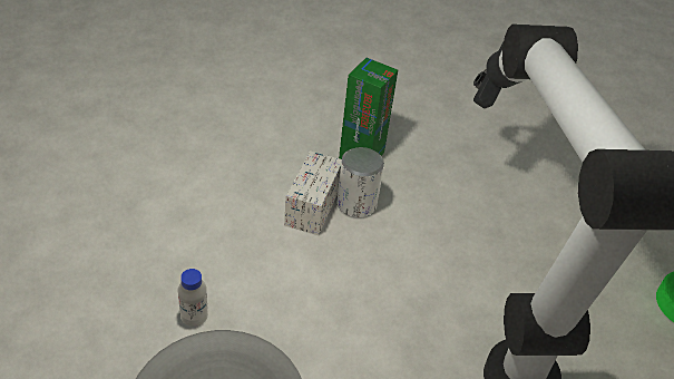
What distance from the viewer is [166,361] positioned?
1067mm

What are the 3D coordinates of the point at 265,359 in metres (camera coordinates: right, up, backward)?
(-0.104, -0.248, -1.085)

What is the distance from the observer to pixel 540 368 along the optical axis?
1.03 meters

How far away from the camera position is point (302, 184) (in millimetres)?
1266

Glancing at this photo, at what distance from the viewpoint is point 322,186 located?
4.153ft

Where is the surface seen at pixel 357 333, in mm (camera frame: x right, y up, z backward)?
(31, -223, -1147)

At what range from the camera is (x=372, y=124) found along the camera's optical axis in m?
1.33

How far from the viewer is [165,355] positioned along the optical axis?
1.07 metres

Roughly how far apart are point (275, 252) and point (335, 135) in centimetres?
33.2

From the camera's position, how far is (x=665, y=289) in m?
1.22

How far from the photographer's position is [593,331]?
1186 mm

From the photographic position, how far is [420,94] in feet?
5.27

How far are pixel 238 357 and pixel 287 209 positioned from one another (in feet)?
0.92

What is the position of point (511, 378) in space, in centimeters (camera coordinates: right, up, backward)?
(25.2, -27.2, -106.7)

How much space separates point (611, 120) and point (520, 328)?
30.5 cm
